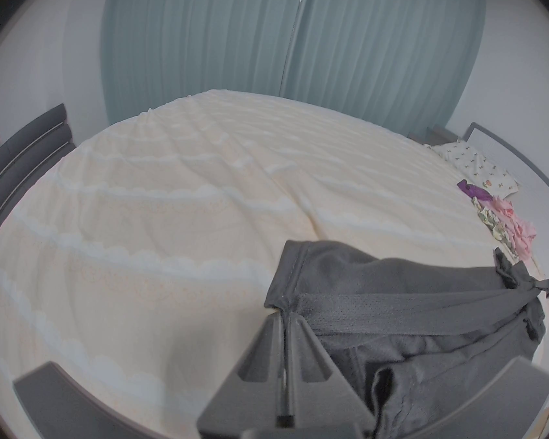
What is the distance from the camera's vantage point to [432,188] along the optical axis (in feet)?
1.047

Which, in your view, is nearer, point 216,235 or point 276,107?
point 216,235

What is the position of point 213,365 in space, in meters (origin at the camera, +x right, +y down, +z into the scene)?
(-0.033, 0.076, 0.068)

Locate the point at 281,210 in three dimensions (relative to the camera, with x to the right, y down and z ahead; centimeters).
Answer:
(0.7, -0.9, 16.0)

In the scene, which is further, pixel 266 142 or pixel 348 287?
pixel 266 142

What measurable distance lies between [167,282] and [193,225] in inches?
2.04

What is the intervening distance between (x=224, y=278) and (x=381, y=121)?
1.730m

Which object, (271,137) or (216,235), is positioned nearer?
(216,235)

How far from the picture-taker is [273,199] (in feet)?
0.561

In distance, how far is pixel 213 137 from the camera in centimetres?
27.5

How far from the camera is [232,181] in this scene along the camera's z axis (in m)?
0.185

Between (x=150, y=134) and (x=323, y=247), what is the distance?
370 millimetres

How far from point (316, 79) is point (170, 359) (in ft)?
5.048

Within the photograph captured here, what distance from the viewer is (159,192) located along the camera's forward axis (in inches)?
6.32

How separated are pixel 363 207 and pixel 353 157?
0.177 meters

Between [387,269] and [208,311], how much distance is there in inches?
5.48

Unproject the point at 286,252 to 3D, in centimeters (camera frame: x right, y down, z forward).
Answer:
(0.9, 2.5, 12.5)

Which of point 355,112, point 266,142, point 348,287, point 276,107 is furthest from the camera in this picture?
point 355,112

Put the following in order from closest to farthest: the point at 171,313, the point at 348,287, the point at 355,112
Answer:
the point at 171,313
the point at 348,287
the point at 355,112

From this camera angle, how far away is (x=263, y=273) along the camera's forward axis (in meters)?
0.112

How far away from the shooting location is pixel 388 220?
18.1 cm

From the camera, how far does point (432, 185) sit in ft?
1.103

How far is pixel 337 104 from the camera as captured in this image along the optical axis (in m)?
1.154
